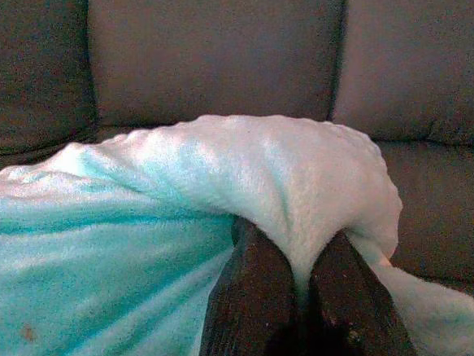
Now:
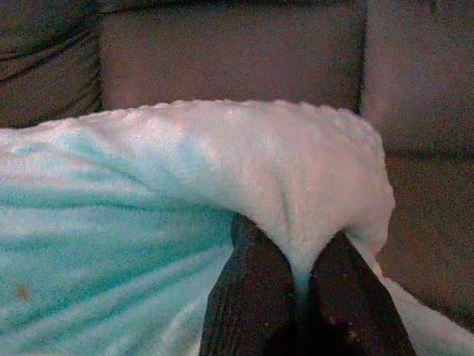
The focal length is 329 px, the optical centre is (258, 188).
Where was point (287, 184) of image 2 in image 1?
moved
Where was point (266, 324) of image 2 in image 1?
on the gripper
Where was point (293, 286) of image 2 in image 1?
on the gripper
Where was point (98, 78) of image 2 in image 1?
hidden
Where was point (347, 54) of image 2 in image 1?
hidden
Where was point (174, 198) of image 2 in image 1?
moved
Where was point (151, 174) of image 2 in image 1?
moved
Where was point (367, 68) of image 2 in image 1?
hidden
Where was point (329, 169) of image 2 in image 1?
moved
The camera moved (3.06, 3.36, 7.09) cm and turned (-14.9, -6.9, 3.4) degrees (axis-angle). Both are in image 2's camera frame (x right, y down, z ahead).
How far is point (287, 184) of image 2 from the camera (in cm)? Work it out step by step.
Same point in image 1: it moved, so can't triangulate
Depth by eye ≈ 7.8 cm
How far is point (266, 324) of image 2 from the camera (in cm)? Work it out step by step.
Same point in image 1: it moves with the camera, so can't triangulate
Depth by eye ≈ 5.8 cm
